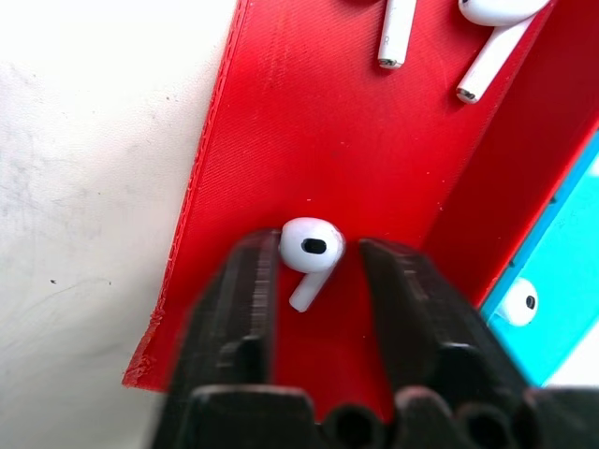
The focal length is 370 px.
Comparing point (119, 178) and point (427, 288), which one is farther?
point (119, 178)

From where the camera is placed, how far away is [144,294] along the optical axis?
0.347 ft

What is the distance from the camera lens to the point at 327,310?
107mm

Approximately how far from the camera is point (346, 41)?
3.51 inches

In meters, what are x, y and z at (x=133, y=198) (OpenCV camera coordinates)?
(-0.041, -0.007, 0.094)

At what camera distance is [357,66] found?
0.092 metres

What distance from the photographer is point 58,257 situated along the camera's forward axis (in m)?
0.098

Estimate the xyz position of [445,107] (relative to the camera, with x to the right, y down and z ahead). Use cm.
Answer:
(4.0, -3.1, 9.8)

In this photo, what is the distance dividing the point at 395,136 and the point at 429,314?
0.052 meters

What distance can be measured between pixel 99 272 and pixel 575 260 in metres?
0.141

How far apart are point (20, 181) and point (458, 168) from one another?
115mm

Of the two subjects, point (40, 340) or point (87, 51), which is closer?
point (87, 51)

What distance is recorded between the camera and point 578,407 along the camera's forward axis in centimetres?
5.1

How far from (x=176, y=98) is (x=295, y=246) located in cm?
4.5

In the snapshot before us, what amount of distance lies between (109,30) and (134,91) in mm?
13

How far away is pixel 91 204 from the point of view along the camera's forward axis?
0.308 ft

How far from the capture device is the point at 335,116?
0.096 meters

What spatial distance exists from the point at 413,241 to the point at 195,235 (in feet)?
0.211

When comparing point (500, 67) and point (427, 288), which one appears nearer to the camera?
point (427, 288)

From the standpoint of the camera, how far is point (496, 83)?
9.5 cm

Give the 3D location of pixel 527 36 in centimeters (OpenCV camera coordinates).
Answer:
(5.9, -4.7, 9.1)
